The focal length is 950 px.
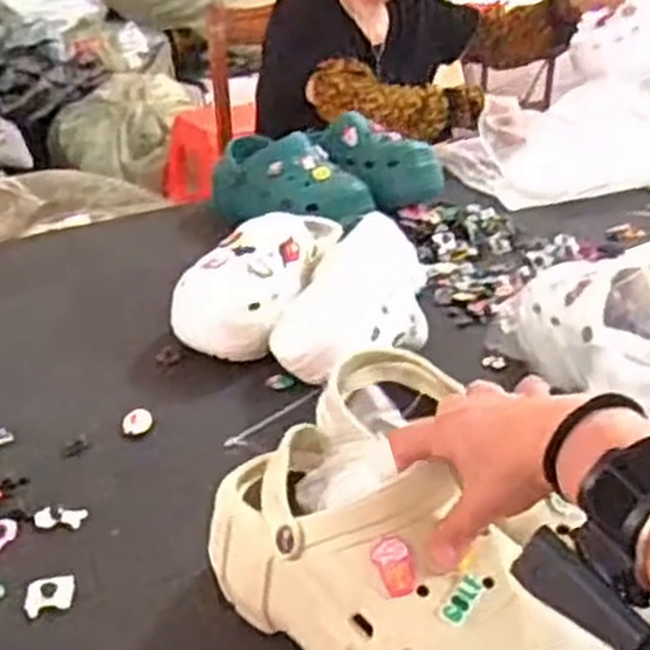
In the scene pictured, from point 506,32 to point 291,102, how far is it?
0.427m

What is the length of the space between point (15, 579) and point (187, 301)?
351mm

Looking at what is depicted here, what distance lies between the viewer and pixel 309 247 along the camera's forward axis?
0.965 metres

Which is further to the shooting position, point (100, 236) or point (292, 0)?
point (292, 0)

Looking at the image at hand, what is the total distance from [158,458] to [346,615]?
27.7 centimetres

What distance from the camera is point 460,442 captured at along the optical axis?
50.9 cm

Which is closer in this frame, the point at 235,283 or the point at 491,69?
the point at 235,283

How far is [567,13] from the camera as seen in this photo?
5.399ft

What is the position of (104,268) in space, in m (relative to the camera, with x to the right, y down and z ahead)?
(-0.286, -0.074, 1.241)

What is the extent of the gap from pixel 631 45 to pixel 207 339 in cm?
96.7

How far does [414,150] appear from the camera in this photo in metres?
1.214

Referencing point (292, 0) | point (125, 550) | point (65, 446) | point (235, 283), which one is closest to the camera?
point (125, 550)

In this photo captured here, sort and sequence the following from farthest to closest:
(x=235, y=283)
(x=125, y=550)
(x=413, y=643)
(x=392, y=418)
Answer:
(x=235, y=283)
(x=125, y=550)
(x=392, y=418)
(x=413, y=643)

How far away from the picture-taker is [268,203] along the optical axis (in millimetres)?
1164

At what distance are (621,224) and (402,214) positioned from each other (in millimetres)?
307

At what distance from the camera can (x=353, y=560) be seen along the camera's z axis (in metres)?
0.533

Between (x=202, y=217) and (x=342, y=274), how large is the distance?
41.5 centimetres

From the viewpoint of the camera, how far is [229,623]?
0.601 meters

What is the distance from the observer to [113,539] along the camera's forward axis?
0.676 meters

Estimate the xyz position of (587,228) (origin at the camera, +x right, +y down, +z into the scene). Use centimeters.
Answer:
(37.2, -13.7, 132.7)

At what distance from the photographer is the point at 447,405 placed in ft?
1.803

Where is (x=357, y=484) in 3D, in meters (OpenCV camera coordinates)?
(0.019, 0.096, 0.569)

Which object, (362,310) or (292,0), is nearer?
(362,310)
